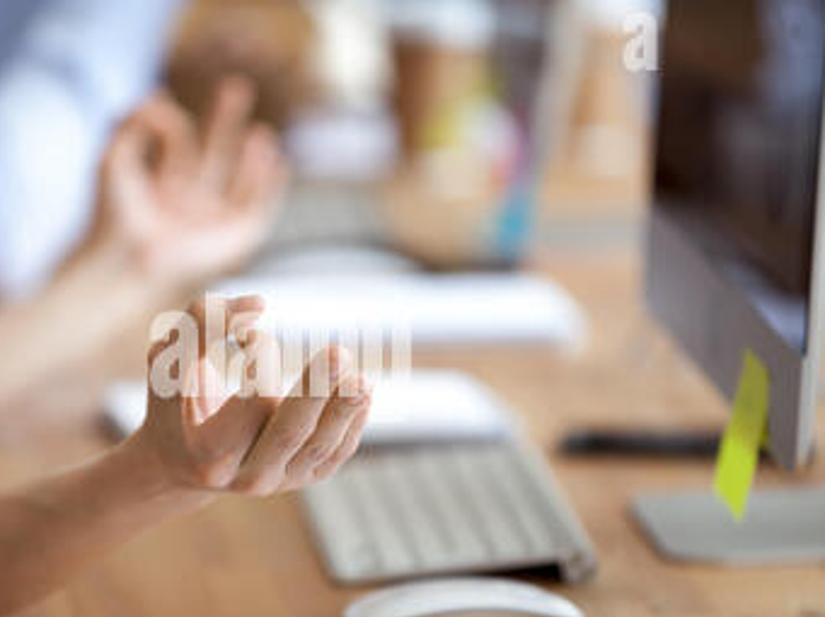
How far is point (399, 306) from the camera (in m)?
2.029
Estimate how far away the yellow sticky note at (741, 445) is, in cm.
150.9
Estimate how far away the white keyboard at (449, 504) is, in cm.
159.5
